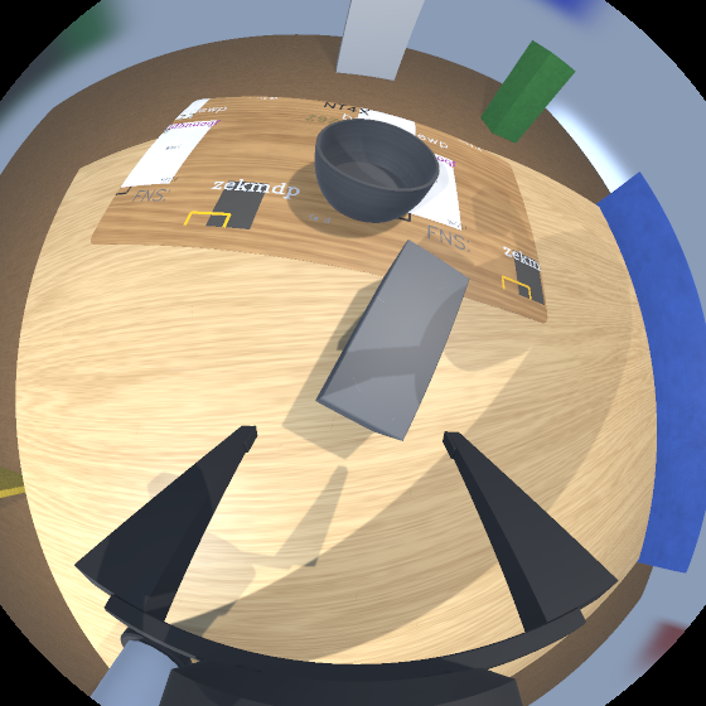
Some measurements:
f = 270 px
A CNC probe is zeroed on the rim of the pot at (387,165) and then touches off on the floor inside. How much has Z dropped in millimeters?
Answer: roughly 57 mm
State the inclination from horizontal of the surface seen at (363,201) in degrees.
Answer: roughly 85 deg
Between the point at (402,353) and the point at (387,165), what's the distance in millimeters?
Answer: roughly 249 mm
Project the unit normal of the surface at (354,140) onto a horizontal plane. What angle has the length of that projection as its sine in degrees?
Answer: roughly 82 deg
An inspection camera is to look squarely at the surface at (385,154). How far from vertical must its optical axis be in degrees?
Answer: roughly 75 deg
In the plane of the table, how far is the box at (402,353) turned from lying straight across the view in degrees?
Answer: roughly 62 deg
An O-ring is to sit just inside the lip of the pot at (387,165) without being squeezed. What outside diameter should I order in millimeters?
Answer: roughly 116 mm
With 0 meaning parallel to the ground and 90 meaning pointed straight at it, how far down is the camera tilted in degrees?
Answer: roughly 74 deg
